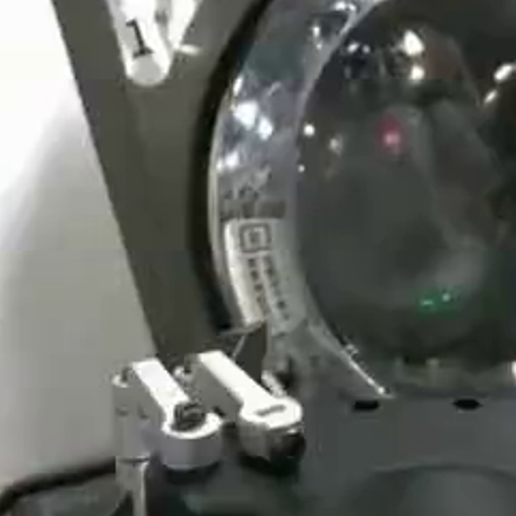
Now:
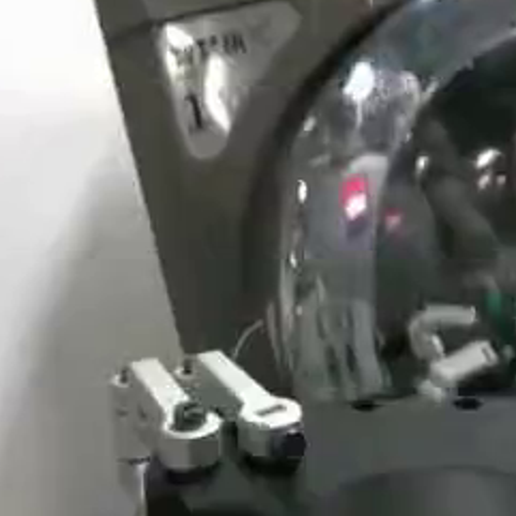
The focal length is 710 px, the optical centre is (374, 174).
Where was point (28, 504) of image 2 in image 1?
[3, 440]
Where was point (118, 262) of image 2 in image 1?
[83, 202]
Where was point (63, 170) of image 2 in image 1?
[21, 109]
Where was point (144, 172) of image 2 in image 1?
[89, 101]
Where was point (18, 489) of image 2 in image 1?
out of view
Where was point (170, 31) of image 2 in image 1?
out of view
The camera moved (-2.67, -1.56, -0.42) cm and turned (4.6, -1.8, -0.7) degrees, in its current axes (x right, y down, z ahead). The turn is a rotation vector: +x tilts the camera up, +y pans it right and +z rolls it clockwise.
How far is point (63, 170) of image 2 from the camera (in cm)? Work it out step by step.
Match in image 1: (21, 109)
Lens distortion: small
Corrected for the turn = (21, 109) rotated by (-4.6, 1.8, 0.7) degrees = (50, 163)
Parallax in x = 50 - 63 = -13 px
Pixels from centre = 50 - 374 = -324 px
Depth = (focal length · move right - pixels from centre · move ahead) / parallax = (710 · (-2.67) - (-324) · (-0.42)) / (-13) = (-1895.7 - 136.08) / (-13) = -2031.78 / (-13) = 156.3 cm
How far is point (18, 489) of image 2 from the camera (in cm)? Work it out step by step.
Match in image 1: out of view, so can't triangulate
Depth by eye ≈ 144.7 cm
